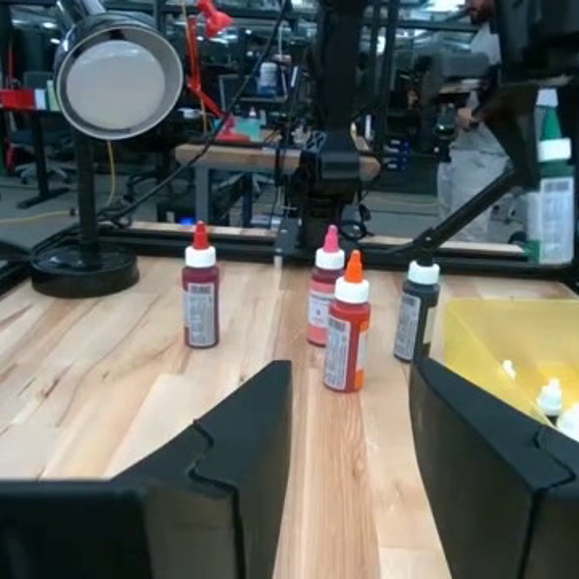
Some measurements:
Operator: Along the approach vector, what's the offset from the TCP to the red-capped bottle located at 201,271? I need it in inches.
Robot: approx. 14.3 in
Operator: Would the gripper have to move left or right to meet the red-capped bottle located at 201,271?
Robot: left
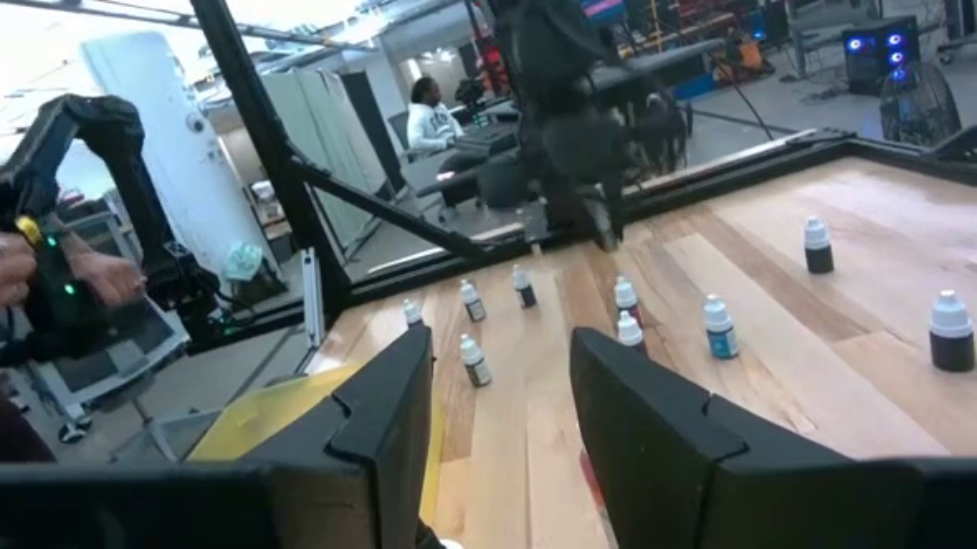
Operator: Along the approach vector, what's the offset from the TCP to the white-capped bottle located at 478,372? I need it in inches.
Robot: approx. 12.4 in
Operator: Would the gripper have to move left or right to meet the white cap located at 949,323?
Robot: right
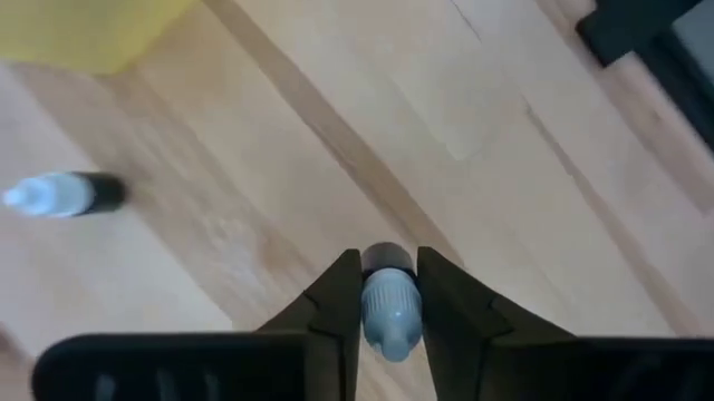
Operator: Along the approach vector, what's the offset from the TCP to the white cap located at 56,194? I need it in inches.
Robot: approx. 1.1 in
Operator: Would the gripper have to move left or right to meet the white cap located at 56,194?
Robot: left
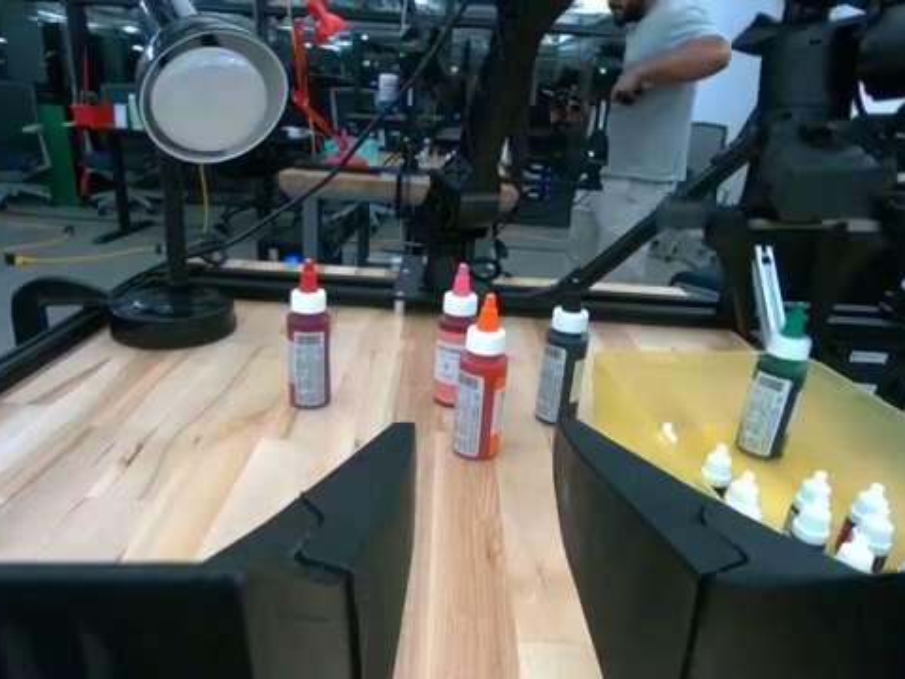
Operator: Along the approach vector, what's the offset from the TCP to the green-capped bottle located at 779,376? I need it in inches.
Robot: approx. 12.3 in
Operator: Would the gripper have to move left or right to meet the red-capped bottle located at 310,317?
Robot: left
